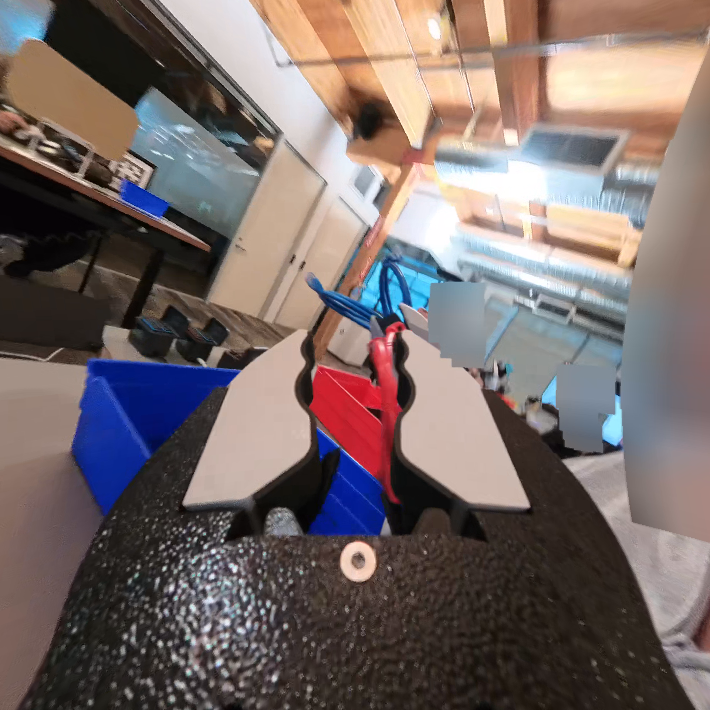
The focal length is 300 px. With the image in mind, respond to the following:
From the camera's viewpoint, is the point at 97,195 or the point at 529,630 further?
the point at 97,195

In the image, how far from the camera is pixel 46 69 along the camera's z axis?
1030 mm

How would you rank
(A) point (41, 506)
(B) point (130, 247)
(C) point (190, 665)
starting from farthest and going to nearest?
(B) point (130, 247) > (A) point (41, 506) > (C) point (190, 665)

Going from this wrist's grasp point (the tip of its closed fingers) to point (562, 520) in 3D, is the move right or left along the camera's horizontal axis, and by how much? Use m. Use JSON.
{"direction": "right", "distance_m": 0.041}

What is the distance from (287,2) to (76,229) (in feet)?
11.90

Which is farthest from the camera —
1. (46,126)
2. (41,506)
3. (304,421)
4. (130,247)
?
(130,247)

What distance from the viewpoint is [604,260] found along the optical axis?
4463mm

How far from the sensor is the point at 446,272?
380.6 cm

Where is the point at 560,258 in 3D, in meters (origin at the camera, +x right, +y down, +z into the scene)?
(2.923, -1.376, 4.239)

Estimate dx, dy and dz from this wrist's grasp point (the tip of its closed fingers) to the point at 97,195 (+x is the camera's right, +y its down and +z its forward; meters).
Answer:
(-1.087, -0.663, 1.112)

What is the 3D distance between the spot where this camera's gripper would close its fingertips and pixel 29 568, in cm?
29.0

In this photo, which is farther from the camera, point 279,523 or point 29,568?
point 29,568

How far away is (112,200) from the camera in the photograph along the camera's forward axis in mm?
1300

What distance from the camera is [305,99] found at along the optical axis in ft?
12.38

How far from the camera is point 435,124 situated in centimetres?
367.3

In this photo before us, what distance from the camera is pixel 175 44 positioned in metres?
2.84

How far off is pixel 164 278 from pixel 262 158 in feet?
6.55

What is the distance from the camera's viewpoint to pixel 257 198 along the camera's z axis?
3921 mm

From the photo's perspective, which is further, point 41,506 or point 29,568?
point 41,506

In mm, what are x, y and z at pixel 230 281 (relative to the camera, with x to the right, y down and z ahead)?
(-1801, -1062, 4311)

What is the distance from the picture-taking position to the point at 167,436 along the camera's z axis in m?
0.39

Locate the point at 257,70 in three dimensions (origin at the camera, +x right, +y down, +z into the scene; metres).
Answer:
(-1.078, -3.135, 3.282)

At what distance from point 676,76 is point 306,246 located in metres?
4.13

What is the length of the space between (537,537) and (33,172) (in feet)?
6.22

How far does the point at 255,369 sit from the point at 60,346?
583 millimetres

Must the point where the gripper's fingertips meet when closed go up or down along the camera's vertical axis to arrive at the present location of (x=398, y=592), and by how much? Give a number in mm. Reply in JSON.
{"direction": "down", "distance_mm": 46}

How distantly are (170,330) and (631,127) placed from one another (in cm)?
384.9
